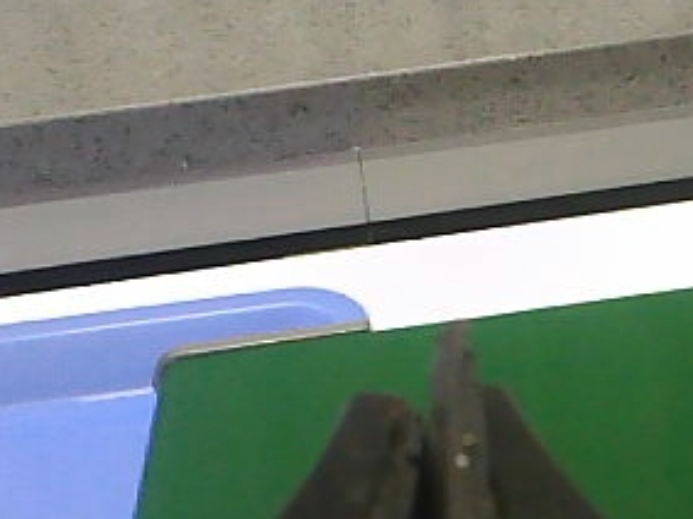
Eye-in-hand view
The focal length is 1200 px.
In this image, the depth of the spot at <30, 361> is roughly 537 mm.
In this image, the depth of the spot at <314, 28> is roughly 636 mm.
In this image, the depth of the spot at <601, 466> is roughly 364 mm.
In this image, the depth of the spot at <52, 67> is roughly 634 mm.
